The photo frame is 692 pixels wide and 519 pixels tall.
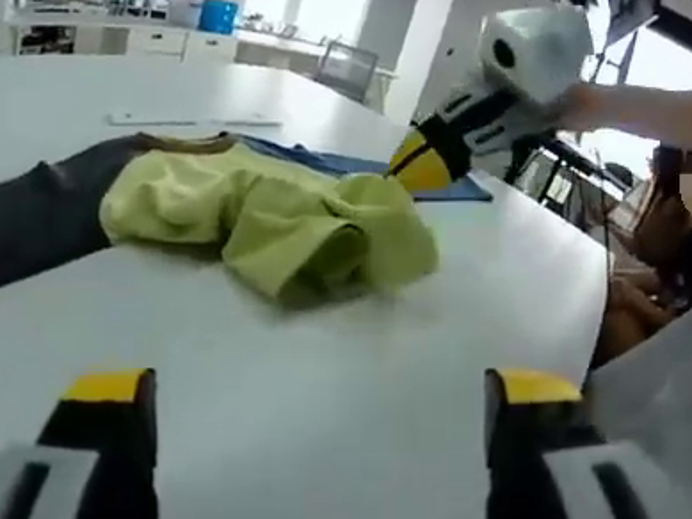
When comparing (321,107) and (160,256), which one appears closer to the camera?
(160,256)

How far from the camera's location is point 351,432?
19.2 cm

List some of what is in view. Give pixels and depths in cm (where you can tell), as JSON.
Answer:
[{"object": "crumpled yellow-green garment", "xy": [269, 223], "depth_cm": 26.8}, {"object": "blue sheet", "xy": [362, 166]}, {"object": "white round table", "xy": [269, 404], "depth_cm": 19.2}]

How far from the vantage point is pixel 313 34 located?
16.813 feet

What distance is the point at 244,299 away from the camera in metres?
0.253

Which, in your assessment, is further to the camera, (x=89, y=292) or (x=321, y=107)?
(x=321, y=107)

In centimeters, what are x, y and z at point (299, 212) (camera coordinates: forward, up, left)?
(27.9, 3.5, 3.5)

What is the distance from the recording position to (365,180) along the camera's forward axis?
0.294 meters

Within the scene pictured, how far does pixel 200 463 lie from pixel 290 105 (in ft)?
2.404

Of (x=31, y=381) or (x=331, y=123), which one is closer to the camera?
(x=31, y=381)

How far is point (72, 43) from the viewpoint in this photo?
3121 millimetres

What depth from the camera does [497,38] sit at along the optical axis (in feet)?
0.721

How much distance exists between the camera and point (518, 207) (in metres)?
0.678

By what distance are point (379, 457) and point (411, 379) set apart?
6.8 centimetres

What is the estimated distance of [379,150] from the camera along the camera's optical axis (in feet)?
2.177

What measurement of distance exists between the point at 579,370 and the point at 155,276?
37.4 centimetres

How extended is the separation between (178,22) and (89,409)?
3016mm

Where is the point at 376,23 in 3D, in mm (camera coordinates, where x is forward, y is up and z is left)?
(3884, 2830, -416)
